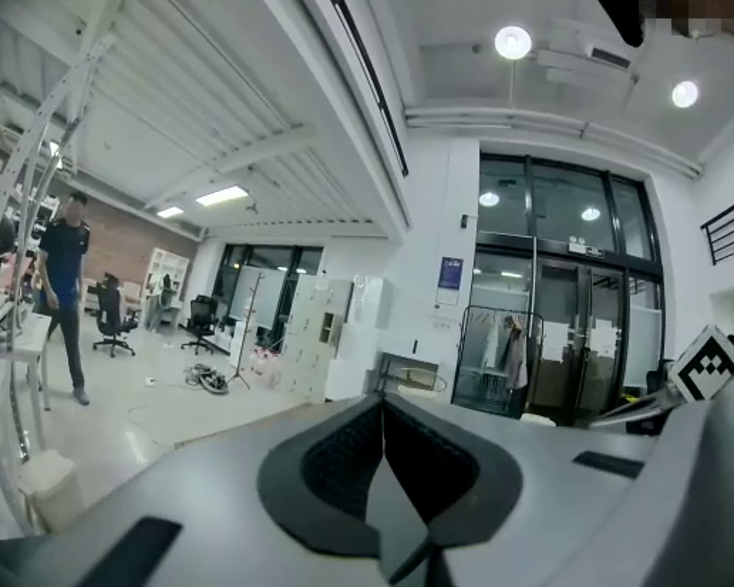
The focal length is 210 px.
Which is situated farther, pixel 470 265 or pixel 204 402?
pixel 470 265

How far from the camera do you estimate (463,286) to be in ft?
8.53

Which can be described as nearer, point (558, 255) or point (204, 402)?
point (204, 402)

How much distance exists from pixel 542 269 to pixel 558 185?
1.64 metres

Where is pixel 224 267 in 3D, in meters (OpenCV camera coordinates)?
(-3.407, -0.605, 4.602)

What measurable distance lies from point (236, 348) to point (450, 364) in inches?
130.64

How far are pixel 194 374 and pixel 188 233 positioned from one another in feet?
11.64

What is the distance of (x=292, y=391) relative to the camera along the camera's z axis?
2.71 meters

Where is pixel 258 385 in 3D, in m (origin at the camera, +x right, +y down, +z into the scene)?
(-1.593, 1.344, 2.821)

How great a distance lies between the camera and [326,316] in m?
2.74

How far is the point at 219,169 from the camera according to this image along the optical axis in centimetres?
200.4

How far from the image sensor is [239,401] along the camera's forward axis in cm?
225.0

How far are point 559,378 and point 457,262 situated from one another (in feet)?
7.09

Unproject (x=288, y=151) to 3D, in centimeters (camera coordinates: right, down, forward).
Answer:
(-72.0, -127.4, 166.5)

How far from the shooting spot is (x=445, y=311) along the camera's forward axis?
2.61 metres

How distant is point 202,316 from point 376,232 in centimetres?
376.7

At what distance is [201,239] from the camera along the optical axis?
14.871 feet

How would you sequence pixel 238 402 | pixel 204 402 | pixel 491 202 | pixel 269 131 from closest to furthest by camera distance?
pixel 269 131 < pixel 204 402 < pixel 238 402 < pixel 491 202

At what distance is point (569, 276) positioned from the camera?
230.3 cm

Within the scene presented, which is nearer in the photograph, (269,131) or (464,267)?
(269,131)

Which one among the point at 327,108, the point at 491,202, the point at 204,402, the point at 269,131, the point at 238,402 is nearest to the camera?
the point at 327,108

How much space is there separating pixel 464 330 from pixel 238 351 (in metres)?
3.46

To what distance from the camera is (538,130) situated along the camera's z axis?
7.899 ft
